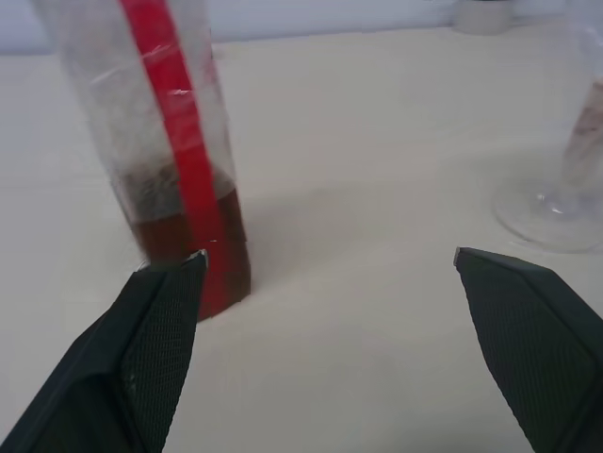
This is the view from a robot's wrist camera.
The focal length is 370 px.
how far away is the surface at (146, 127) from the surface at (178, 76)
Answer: 0.7 in
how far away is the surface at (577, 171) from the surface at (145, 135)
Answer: 8.6 in
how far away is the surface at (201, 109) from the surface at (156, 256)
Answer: 2.4 in
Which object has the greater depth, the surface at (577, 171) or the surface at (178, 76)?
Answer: the surface at (577, 171)
